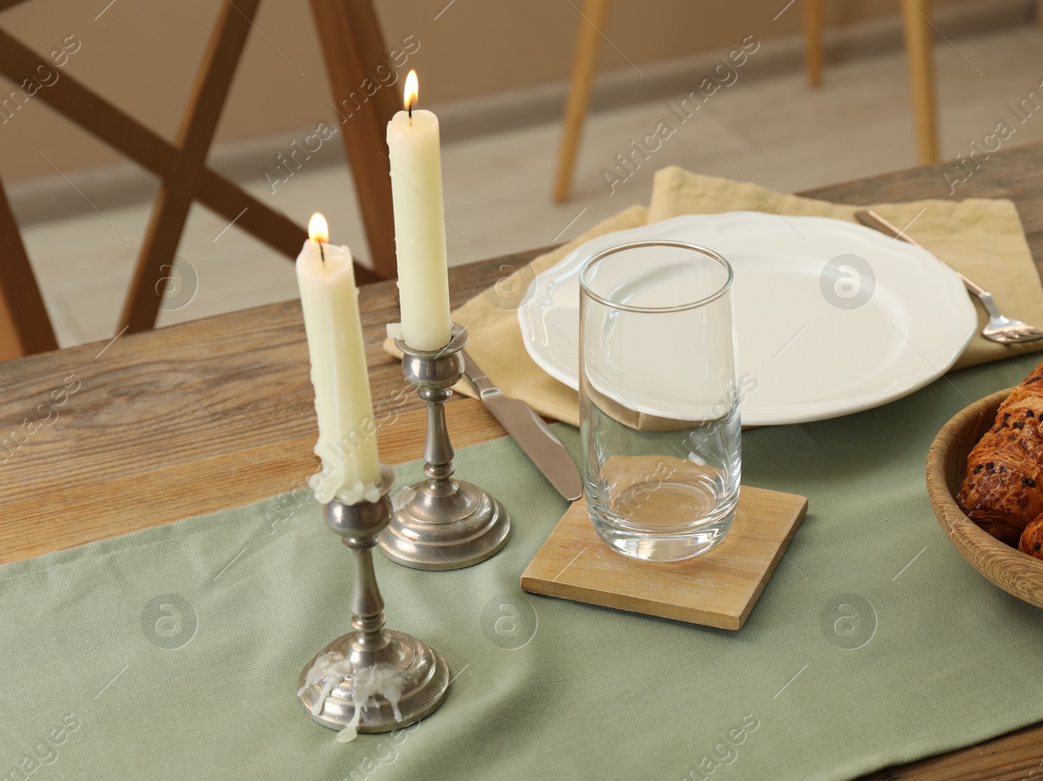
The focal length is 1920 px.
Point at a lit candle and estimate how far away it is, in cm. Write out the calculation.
Pixel: (339, 372)
Opposite edges: (319, 214), (355, 502)
Size in the image = √((355 - 319)² + (502 - 214)²) = 290 px
True size ≈ 12.0 cm
Depth = focal length · true size / size in the image = 1920 · 12.0 / 290 = 79.4 cm
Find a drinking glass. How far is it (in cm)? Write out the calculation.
Pixel: (658, 398)
Opposite edges: (653, 243), (664, 560)
Size in the image = √((664 - 653)² + (560 - 243)²) = 317 px
True size ≈ 15.3 cm
Depth = focal length · true size / size in the image = 1920 · 15.3 / 317 = 92.7 cm
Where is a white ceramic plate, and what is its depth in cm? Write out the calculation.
Pixel: (792, 314)
Opposite edges: (531, 293), (975, 326)
Size in the image = √((975 - 531)² + (326 - 293)²) = 445 px
True size ≈ 27.0 cm
Depth = focal length · true size / size in the image = 1920 · 27.0 / 445 = 116.5 cm
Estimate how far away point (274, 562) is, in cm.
98.3
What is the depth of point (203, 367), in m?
1.15
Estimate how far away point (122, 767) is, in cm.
86.4
